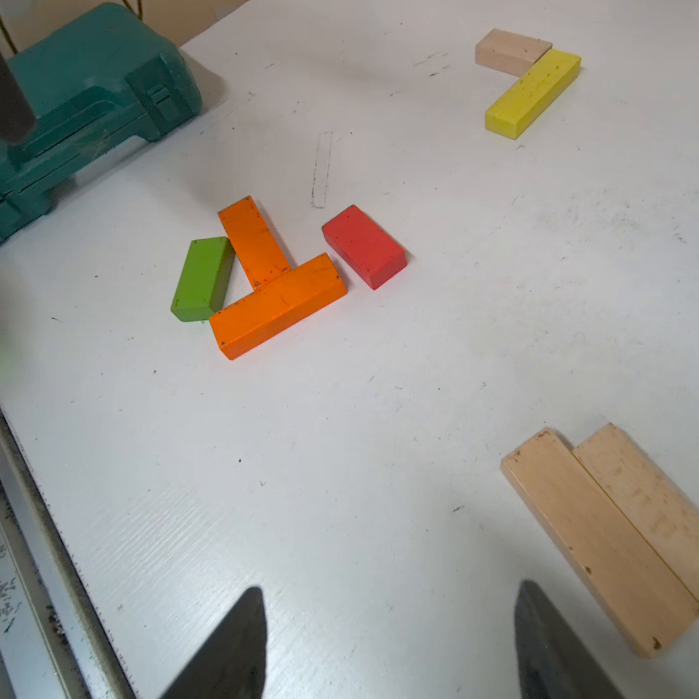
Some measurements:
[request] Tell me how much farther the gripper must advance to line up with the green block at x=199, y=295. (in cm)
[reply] 22.2 centimetres
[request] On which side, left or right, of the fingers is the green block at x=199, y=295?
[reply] Left
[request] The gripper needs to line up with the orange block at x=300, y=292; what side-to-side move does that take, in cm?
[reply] Left 5.3 centimetres
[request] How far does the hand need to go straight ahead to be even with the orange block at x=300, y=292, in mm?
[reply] 208 millimetres
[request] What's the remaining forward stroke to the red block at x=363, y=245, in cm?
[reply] 23.1 centimetres
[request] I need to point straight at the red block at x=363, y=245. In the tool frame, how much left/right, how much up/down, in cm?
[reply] Left 1.2 centimetres and up 3.1 centimetres
